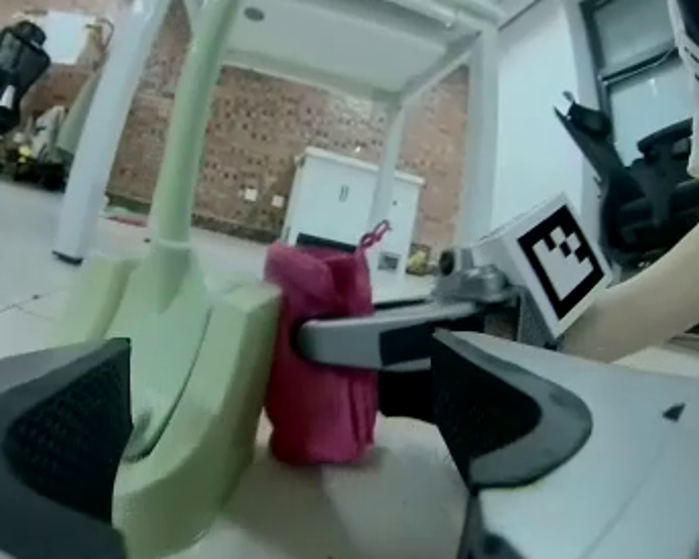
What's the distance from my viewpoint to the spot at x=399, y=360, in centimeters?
Around 18.0 cm.

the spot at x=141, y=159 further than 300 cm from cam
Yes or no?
No

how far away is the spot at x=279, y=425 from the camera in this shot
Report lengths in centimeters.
Somewhere near 19.2 cm.

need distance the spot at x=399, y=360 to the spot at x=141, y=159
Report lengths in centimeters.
They're about 277.4 cm apart.

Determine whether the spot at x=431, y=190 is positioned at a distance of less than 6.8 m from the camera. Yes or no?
Yes

